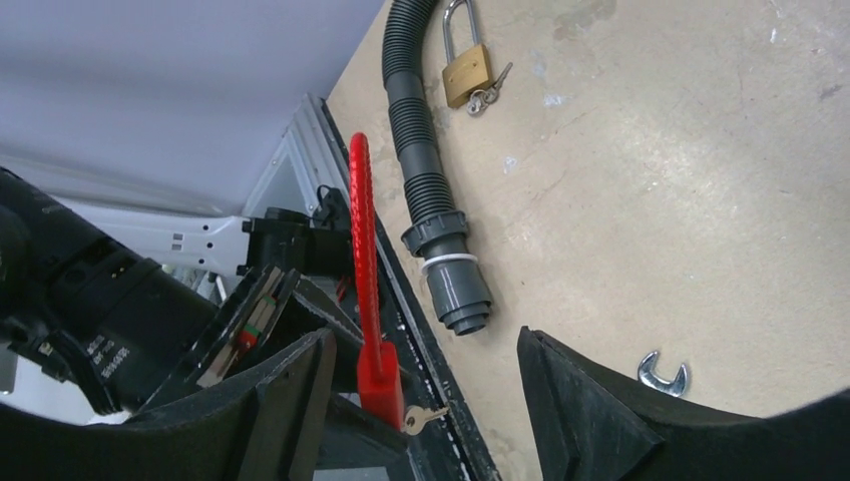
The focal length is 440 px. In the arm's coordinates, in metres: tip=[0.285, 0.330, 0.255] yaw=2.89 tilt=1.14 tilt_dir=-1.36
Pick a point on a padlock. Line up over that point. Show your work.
Padlock: at (467, 77)
Going straight down, the gripper lands at: (656, 314)
Gap right in the image ≈ -0.165 m
Gap up in the image ≈ 0.243 m
Image right, in the arm's axes = (cos(yaw), sin(yaw)) = (cos(2.89), sin(2.89)) = (-0.969, 0.249)
Image up, in the arm's axes = (-sin(yaw), cos(yaw)) = (-0.249, -0.969)
Move = gap right * image right + gap up * image up = -0.165 * (-0.969, 0.249) + 0.243 * (-0.249, -0.969) = (0.099, -0.277) m
Goal = tip + move = (0.285, 0.330) + (0.099, -0.277) = (0.384, 0.053) m
Distance to move = sqrt(0.099^2 + (-0.277)^2) = 0.294 m
Lined up already (within 0.02 m)? 0.294 >= 0.02, so no
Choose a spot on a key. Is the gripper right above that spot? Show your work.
Key: at (411, 426)
Going straight down, the gripper lands at: (656, 314)
Gap right in the image ≈ -0.062 m
Gap up in the image ≈ -0.054 m
Image right, in the arm's axes = (cos(yaw), sin(yaw)) = (cos(2.89), sin(2.89)) = (-0.969, 0.249)
Image up, in the arm's axes = (-sin(yaw), cos(yaw)) = (-0.249, -0.969)
Move = gap right * image right + gap up * image up = -0.062 * (-0.969, 0.249) + (-0.054) * (-0.249, -0.969) = (0.074, 0.037) m
Goal = tip + move = (0.285, 0.330) + (0.074, 0.037) = (0.359, 0.367) m
Distance to move = sqrt(0.074^2 + 0.037^2) = 0.083 m
Lined up (within 0.02 m)? 0.083 >= 0.02, so no
